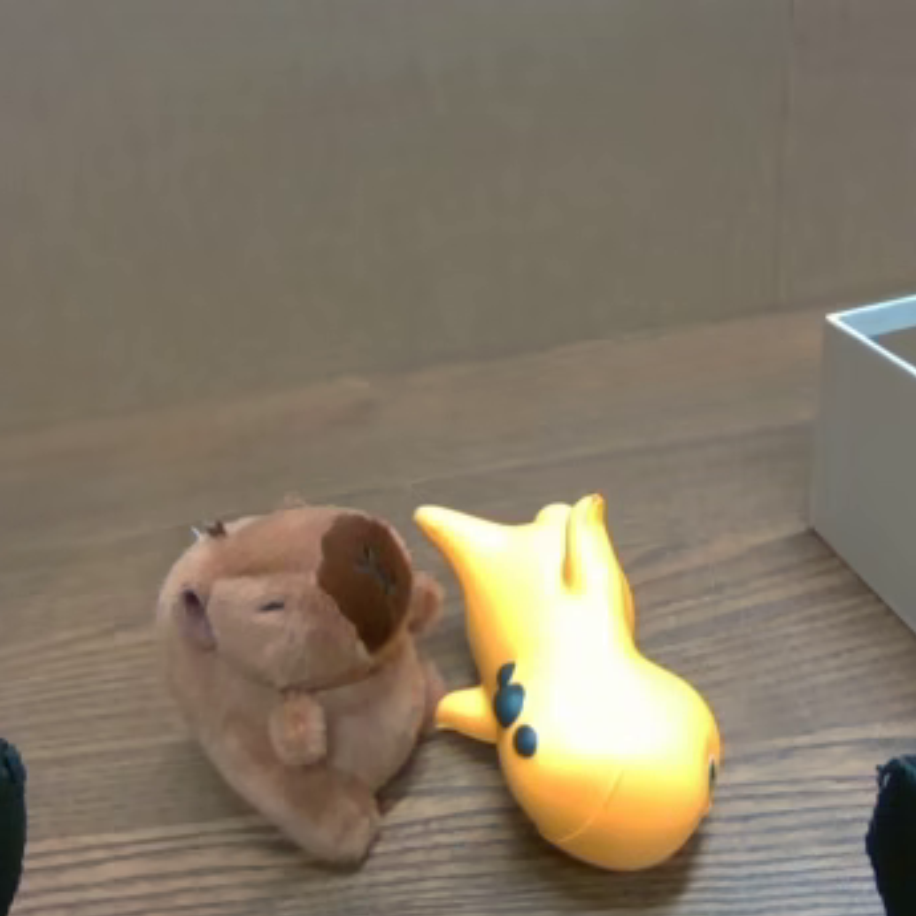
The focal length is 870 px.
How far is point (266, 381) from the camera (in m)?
0.61
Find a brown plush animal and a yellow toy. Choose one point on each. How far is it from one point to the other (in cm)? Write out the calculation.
Brown plush animal: pixel (298, 601), depth: about 24.6 cm
Yellow toy: pixel (593, 718), depth: about 23.8 cm
Offset across the image: about 8.8 cm
Depth offset = 24.6 - 23.8 = 0.8 cm
Distance = sqrt(offset across the image^2 + depth offset^2) = sqrt(8.8^2 + 0.8^2) = 8.8 cm
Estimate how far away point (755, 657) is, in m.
0.33
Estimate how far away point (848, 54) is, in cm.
52.0
